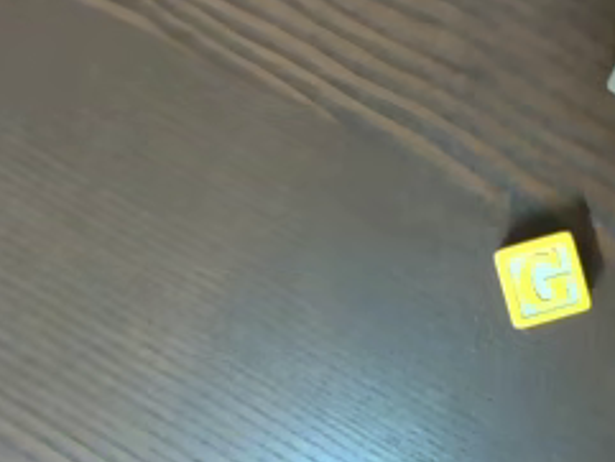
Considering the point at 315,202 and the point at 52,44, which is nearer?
the point at 315,202

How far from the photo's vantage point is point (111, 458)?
0.36m

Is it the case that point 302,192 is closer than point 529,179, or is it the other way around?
point 529,179

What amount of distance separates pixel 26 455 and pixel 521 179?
23.5 centimetres

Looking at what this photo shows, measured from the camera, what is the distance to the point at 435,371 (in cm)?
33.4

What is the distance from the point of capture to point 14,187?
380 mm

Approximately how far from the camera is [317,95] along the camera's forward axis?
1.150 ft

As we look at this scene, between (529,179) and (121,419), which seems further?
(121,419)

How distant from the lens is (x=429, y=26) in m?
0.34

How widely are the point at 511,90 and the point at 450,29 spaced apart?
0.04m

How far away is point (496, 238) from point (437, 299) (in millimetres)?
35

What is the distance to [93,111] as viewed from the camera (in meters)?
0.37

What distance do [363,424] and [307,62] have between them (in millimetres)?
151

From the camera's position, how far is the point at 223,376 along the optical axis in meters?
0.35

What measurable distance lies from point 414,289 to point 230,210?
0.272ft

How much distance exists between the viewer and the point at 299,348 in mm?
347

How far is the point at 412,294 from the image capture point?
0.34 metres

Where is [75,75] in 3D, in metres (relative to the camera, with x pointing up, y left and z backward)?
(0.065, 0.094, -0.376)

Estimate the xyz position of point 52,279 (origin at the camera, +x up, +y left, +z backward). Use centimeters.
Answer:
(-2.0, 10.3, -37.4)

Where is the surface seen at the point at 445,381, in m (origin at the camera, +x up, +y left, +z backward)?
(-0.061, -0.056, -0.332)

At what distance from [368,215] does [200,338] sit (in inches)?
3.38
